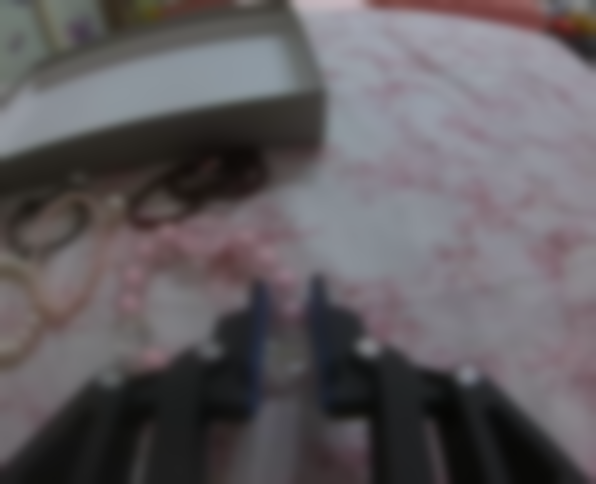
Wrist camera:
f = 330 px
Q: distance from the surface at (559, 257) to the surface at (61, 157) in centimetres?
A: 29.6 cm.
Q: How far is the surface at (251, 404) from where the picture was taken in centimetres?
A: 6.5 cm.
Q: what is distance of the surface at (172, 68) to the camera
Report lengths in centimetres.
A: 25.4 cm.
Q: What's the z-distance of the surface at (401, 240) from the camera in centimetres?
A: 14.5 cm.
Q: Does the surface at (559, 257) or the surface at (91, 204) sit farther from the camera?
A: The surface at (91, 204).
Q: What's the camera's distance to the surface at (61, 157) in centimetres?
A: 15.9 cm.
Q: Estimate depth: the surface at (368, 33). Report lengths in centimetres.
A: 28.5 cm.
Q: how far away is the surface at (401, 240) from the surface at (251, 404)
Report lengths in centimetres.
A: 10.5 cm.
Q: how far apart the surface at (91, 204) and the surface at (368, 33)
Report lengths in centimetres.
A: 30.5 cm.
